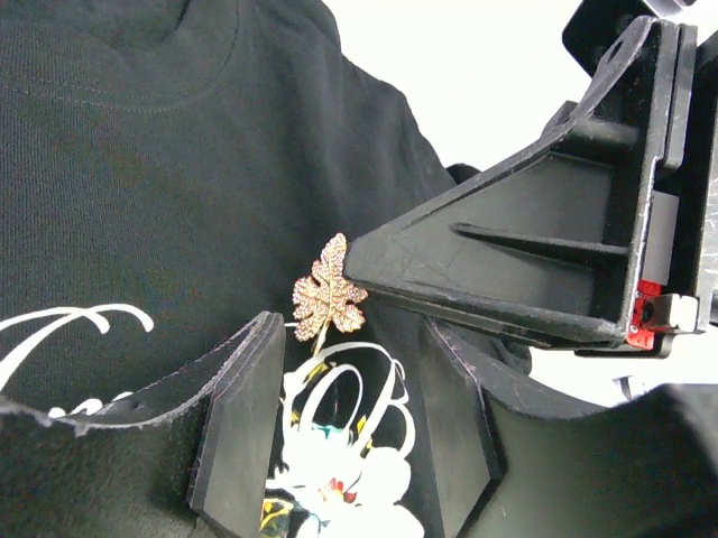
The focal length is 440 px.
Should you shift left or right to be lined up with the small gold leaf-shaped brooch?
Left
